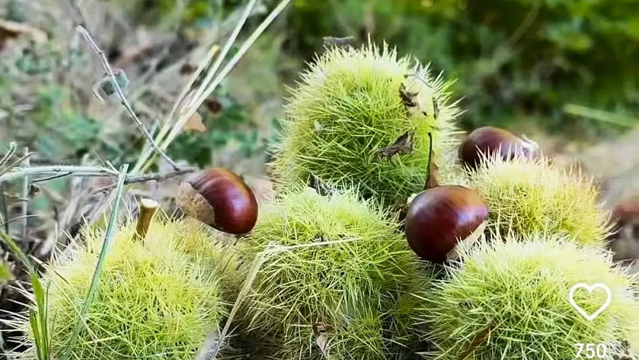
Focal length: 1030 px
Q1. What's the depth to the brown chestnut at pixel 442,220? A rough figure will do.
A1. roughly 14 in

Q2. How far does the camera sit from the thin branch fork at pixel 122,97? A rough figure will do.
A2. roughly 16 in

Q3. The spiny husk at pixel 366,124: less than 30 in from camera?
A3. yes

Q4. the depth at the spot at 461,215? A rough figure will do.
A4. roughly 14 in

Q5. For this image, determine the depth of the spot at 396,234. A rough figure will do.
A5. roughly 15 in

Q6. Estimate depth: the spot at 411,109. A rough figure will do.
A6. roughly 16 in

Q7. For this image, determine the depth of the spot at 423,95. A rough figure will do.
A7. roughly 16 in

